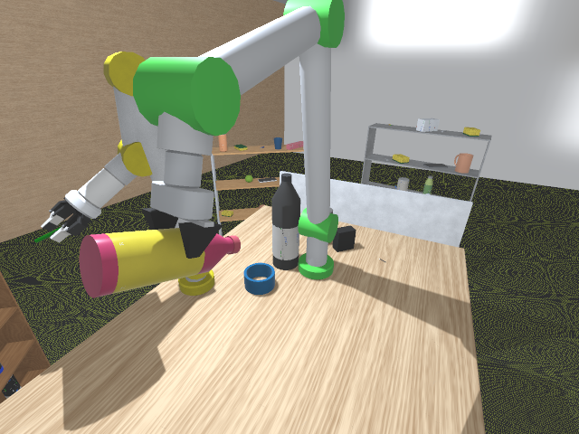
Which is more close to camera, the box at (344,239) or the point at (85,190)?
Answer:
the point at (85,190)
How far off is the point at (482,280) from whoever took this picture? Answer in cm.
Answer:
around 234.4 cm
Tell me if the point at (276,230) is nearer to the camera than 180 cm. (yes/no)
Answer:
yes
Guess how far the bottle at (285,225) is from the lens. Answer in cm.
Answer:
around 88.3 cm
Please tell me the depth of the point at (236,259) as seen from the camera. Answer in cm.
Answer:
around 101.1 cm
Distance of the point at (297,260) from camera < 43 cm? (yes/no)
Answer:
no
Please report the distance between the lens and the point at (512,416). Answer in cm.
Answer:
around 142.6 cm
